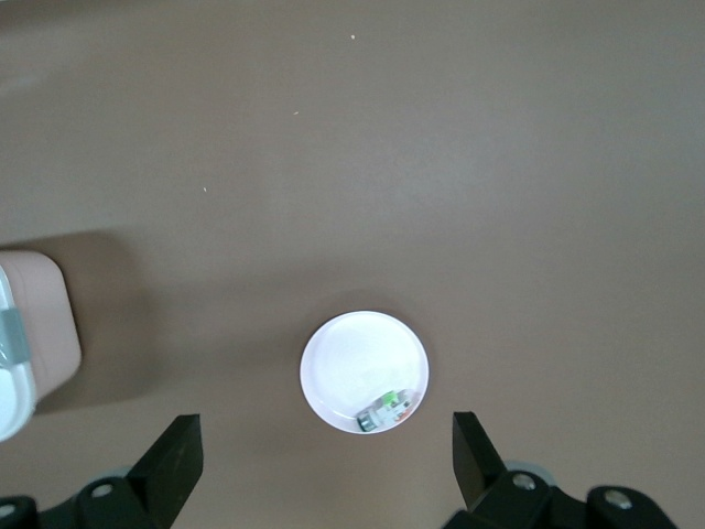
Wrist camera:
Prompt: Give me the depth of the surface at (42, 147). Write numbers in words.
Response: Sixty centimetres

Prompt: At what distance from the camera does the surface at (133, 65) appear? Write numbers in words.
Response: Fifty-eight centimetres

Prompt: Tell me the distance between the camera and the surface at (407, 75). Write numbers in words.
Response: Fifty-eight centimetres

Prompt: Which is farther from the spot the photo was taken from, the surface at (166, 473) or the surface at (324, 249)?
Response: The surface at (324, 249)

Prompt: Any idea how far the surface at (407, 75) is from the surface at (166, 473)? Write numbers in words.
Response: Fifty-eight centimetres

